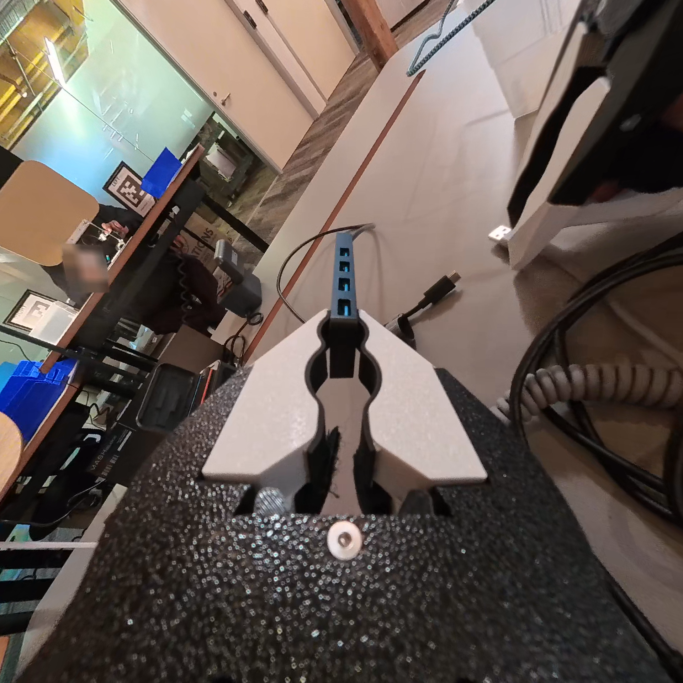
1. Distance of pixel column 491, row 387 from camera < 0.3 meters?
yes
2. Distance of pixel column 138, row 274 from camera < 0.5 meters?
no
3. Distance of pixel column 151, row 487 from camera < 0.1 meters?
yes
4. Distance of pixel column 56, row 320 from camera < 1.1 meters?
no
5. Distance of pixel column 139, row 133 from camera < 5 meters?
yes
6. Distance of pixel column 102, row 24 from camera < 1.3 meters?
no
